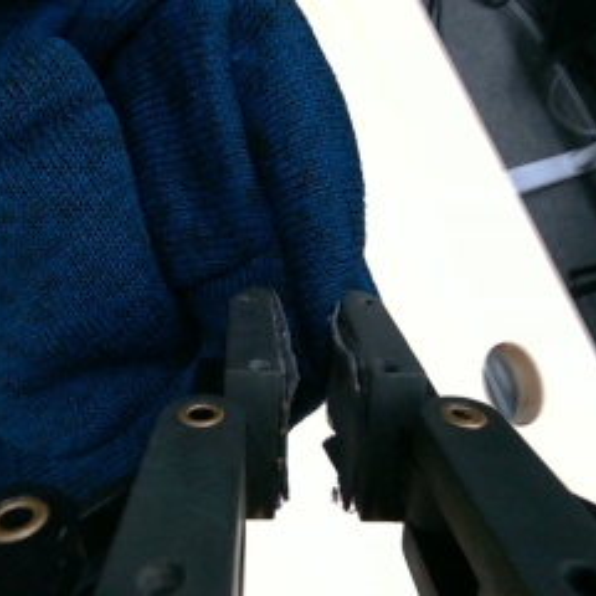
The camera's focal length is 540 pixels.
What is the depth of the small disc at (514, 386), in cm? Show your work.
True span ≈ 5.0 cm
Opposite edges: (504, 344), (524, 426)
Apparent span = √((524 - 504)² + (426 - 344)²) = 84 px
Distance from the camera = focal length × true span / apparent span = 540 × 5.0 / 84 = 32.1 cm
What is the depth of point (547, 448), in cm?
32.5
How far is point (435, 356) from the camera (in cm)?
30.5
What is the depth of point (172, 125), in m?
0.131
